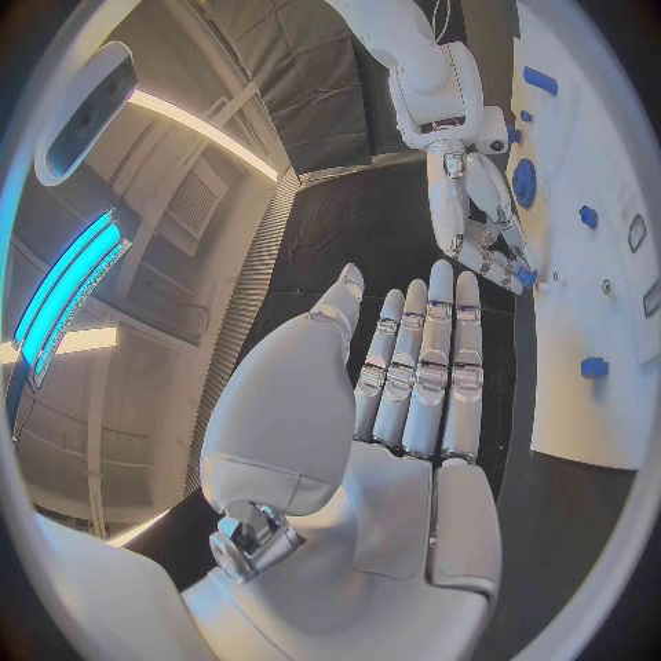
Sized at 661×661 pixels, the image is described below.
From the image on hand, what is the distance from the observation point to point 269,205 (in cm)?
159.9

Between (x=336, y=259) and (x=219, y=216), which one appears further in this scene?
(x=219, y=216)

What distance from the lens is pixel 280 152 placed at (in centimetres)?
196.9

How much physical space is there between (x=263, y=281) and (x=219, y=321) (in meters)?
0.558

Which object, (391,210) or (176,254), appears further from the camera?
(176,254)

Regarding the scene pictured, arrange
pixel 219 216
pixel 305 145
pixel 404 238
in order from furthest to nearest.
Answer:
pixel 219 216 > pixel 305 145 > pixel 404 238

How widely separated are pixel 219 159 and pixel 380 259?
236.8 cm

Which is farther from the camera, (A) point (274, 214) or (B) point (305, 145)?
(A) point (274, 214)

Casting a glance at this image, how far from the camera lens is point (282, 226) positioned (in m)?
1.352

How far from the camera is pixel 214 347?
1399 mm

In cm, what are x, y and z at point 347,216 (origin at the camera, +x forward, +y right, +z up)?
(103.6, 8.5, 55.4)

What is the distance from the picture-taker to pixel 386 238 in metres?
0.876

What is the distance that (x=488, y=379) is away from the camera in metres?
0.545

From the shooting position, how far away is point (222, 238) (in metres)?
1.834

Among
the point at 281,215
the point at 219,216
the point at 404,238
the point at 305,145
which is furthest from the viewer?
the point at 219,216

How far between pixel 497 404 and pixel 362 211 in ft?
3.323

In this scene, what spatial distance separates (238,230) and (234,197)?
1.930 feet

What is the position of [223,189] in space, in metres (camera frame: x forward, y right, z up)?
(1.857, -1.388, 1.446)

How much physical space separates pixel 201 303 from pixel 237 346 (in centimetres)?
85.2

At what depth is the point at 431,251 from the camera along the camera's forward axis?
74.9 cm

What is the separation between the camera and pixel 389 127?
93.2 centimetres

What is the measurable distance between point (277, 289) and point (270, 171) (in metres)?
1.290

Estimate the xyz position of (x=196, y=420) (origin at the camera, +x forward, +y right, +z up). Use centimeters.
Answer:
(124.7, -115.4, -59.7)
